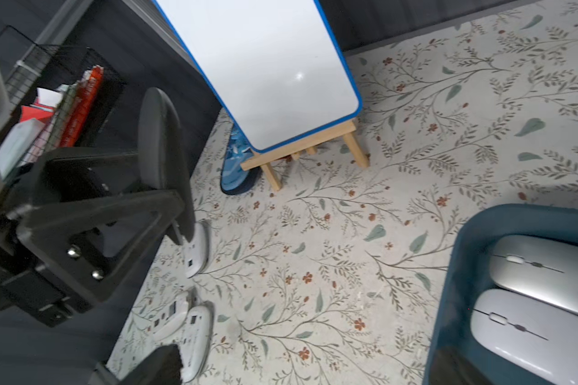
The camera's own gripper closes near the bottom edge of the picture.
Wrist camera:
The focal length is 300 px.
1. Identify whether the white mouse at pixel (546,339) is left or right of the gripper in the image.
right
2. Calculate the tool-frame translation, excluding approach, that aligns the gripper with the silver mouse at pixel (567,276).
0.231 m to the right; 0.099 m down
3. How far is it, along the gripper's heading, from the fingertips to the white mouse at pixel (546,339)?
0.119 m
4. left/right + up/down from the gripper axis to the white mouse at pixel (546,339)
0.204 m to the right; 0.137 m down
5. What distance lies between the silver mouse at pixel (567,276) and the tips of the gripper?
0.292 m
